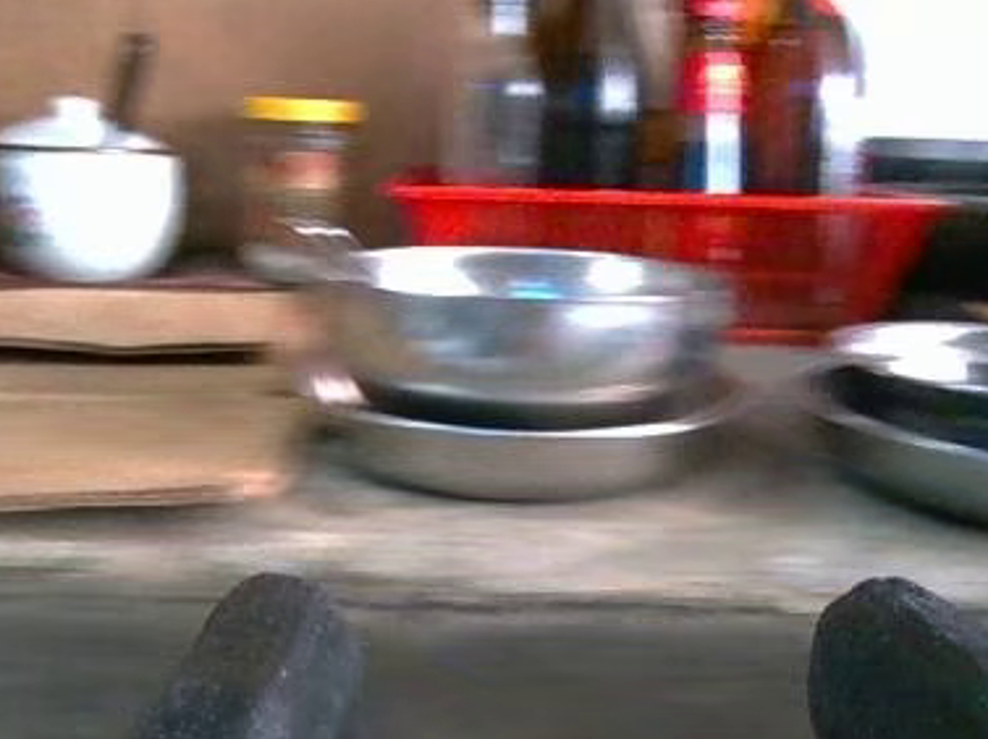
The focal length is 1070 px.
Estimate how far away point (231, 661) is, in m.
0.080
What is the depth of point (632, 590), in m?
0.284
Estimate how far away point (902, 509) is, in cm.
34.7
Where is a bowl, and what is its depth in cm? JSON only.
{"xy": [475, 336], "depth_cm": 32.5}
